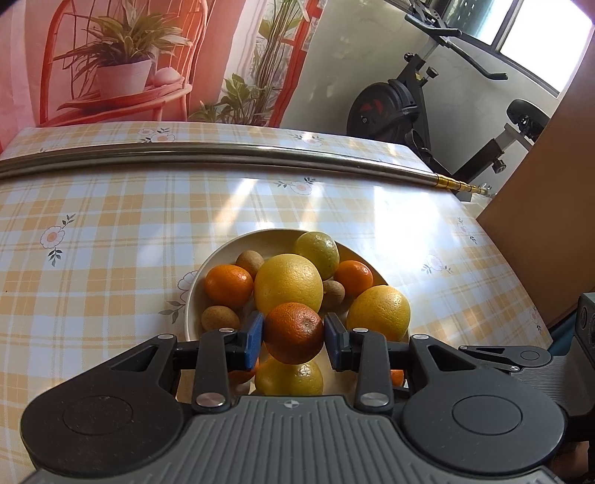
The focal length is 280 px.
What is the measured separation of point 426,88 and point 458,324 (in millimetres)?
1376

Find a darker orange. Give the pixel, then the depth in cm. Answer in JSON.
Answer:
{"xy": [293, 333], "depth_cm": 13.1}

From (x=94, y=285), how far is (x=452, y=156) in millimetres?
1453

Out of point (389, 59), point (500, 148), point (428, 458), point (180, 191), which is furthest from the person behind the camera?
point (389, 59)

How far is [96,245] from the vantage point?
22.5 centimetres

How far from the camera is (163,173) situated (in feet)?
1.041

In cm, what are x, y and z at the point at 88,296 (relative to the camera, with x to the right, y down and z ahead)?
(-17.6, 3.8, 19.2)

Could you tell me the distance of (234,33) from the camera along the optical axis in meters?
0.586

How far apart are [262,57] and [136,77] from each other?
0.438m

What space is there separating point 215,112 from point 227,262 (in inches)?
28.83

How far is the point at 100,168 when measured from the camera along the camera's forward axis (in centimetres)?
29.0

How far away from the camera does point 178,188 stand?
1.009ft

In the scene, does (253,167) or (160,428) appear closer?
(160,428)

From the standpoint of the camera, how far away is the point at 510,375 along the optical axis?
0.135 m

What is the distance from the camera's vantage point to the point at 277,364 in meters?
0.170

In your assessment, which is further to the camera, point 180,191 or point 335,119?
point 335,119

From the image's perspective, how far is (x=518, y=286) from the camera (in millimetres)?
408

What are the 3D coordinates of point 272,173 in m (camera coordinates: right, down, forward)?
(-0.028, -0.112, 0.380)

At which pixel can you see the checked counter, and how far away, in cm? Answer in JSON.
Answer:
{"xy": [111, 231], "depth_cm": 24.1}
